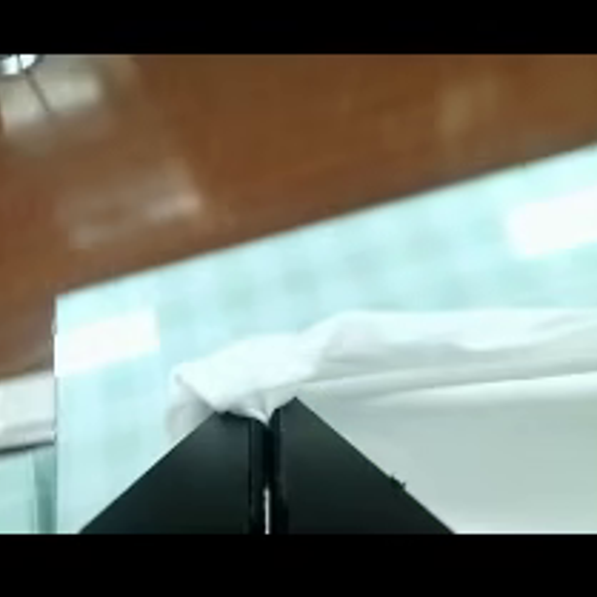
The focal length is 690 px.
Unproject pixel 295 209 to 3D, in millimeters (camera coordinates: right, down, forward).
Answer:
(-4, -113, 878)

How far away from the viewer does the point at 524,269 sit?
757mm

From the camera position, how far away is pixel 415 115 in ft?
3.051

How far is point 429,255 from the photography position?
0.791 meters

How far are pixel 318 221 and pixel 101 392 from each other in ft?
1.094

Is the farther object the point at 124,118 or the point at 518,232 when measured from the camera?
the point at 124,118

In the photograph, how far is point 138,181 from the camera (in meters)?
0.976

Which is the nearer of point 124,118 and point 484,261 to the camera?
point 484,261

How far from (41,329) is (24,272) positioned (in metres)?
0.111

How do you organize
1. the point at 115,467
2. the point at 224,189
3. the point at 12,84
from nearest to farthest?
the point at 115,467 < the point at 224,189 < the point at 12,84

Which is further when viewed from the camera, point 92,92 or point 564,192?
point 92,92

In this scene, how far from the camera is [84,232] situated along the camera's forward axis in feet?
3.084

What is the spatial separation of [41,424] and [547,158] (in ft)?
2.210

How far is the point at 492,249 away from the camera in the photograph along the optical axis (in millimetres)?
779

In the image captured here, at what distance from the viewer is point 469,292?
755 mm

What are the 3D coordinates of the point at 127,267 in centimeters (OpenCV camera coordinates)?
(-22.2, -4.1, 88.5)

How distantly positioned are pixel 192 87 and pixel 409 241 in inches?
18.74

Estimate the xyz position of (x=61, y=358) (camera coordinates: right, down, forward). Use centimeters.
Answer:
(-28.7, 7.3, 82.3)

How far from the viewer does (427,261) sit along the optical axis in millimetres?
788

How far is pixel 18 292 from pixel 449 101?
63.2 cm

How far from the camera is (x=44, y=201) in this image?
0.997m

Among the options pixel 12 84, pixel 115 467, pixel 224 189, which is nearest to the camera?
pixel 115 467

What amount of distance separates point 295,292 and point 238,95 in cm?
39.1
